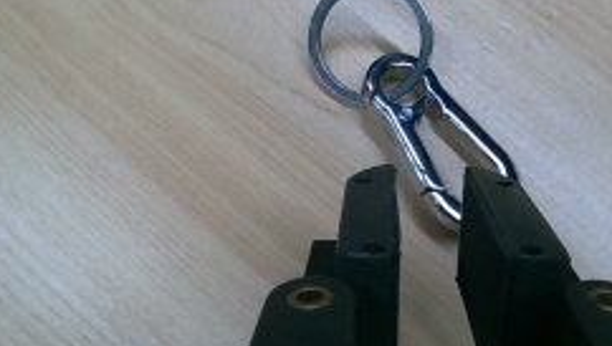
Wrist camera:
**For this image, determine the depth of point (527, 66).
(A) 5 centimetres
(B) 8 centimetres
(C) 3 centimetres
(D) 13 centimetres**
(D) 13 centimetres

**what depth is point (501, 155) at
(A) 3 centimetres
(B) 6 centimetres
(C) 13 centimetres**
(C) 13 centimetres

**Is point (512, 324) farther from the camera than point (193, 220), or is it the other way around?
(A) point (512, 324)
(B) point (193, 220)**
(B) point (193, 220)

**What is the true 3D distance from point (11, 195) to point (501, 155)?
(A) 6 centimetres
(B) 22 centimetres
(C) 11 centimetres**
(C) 11 centimetres

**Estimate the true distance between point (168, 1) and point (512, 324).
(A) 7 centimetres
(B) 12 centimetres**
(B) 12 centimetres

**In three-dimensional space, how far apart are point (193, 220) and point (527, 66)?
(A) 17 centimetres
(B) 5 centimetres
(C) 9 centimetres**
(C) 9 centimetres

